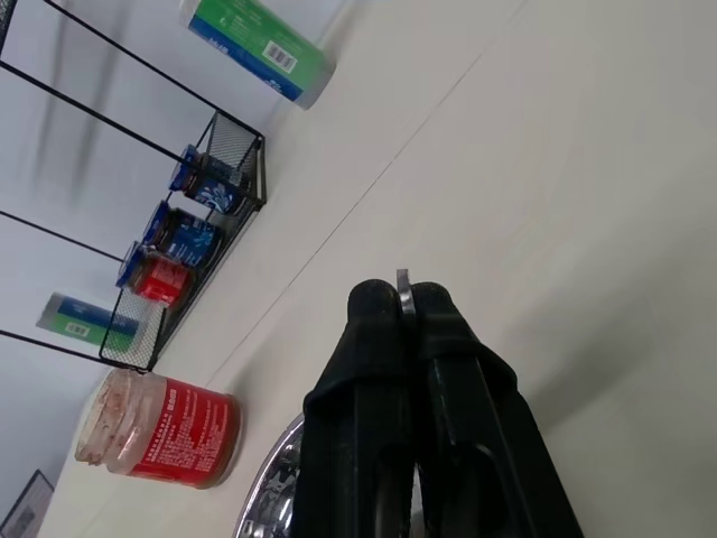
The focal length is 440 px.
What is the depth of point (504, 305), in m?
0.154
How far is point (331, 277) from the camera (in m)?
0.270
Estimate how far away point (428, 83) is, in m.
0.276
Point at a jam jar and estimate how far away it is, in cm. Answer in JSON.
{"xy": [185, 238], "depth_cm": 50.4}
